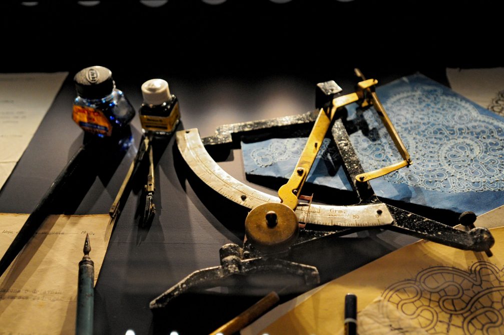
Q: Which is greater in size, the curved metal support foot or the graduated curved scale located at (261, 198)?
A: the graduated curved scale
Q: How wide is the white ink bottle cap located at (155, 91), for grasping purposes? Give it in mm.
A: 26 millimetres
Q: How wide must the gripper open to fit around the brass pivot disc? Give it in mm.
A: 39 millimetres
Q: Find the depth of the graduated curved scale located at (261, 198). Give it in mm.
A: 553 millimetres
